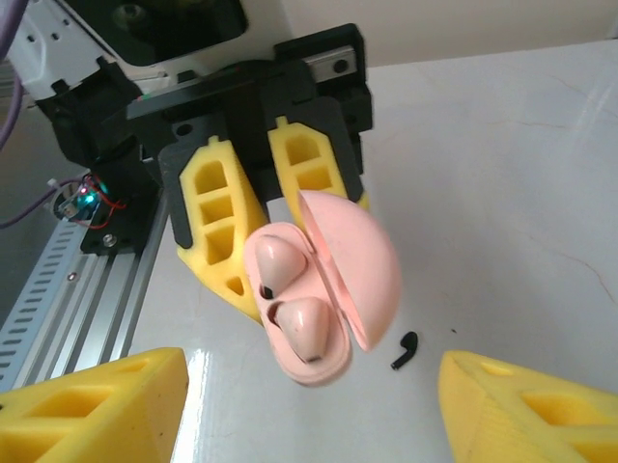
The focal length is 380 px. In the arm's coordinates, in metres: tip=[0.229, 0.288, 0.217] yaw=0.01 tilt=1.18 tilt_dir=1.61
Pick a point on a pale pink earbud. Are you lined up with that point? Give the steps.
Pale pink earbud: pixel (303, 320)
Where the gripper would land if lowered vertically: (312, 368)
Offset right in the picture: about -0.001 m
Offset up in the picture: about 0.009 m
Picture right, in the arm's axes = (cos(yaw), sin(yaw)) = (cos(0.01), sin(0.01)) = (1.000, 0.010)
Picture up, in the arm's axes = (-sin(yaw), cos(yaw)) = (-0.010, 1.000)
Move = offset right * picture right + offset up * picture up = -0.001 * (1.000, 0.010) + 0.009 * (-0.010, 1.000) = (-0.001, 0.009) m
New position = tip + move = (0.229, 0.288) + (-0.001, 0.009) = (0.228, 0.297) m
Distance to move = sqrt((-0.001)^2 + 0.009^2) = 0.009 m
Lined up (within 0.02 m)? 0.009 < 0.02, so yes
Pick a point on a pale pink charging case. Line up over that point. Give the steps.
Pale pink charging case: pixel (352, 272)
Where the gripper would land if lowered vertically: (312, 368)
Offset right in the picture: about 0.011 m
Offset up in the picture: about 0.016 m
Picture right, in the arm's axes = (cos(yaw), sin(yaw)) = (cos(0.01), sin(0.01)) = (1.000, 0.010)
Picture up, in the arm's axes = (-sin(yaw), cos(yaw)) = (-0.010, 1.000)
Move = offset right * picture right + offset up * picture up = 0.011 * (1.000, 0.010) + 0.016 * (-0.010, 1.000) = (0.011, 0.016) m
New position = tip + move = (0.229, 0.288) + (0.011, 0.016) = (0.240, 0.304) m
Distance to move = sqrt(0.011^2 + 0.016^2) = 0.019 m
Lined up before the move (within 0.02 m)? 0.019 < 0.02, so yes
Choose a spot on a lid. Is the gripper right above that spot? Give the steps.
Lid: pixel (354, 251)
Where the gripper would land if lowered vertically: (312, 368)
Offset right in the picture: about 0.012 m
Offset up in the picture: about 0.021 m
Picture right, in the arm's axes = (cos(yaw), sin(yaw)) = (cos(0.01), sin(0.01)) = (1.000, 0.010)
Picture up, in the arm's axes = (-sin(yaw), cos(yaw)) = (-0.010, 1.000)
Move = offset right * picture right + offset up * picture up = 0.012 * (1.000, 0.010) + 0.021 * (-0.010, 1.000) = (0.012, 0.021) m
New position = tip + move = (0.229, 0.288) + (0.012, 0.021) = (0.241, 0.309) m
Distance to move = sqrt(0.012^2 + 0.021^2) = 0.024 m
Lined up (within 0.02 m)? 0.024 >= 0.02, so no
